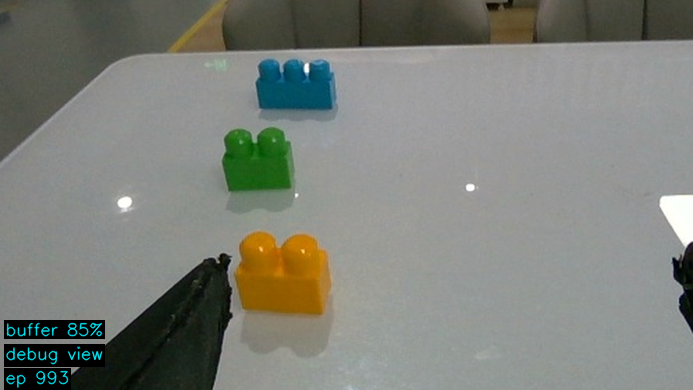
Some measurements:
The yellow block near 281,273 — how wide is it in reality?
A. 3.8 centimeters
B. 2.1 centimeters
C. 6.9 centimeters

C.

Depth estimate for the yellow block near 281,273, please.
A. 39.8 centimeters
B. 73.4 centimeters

A.

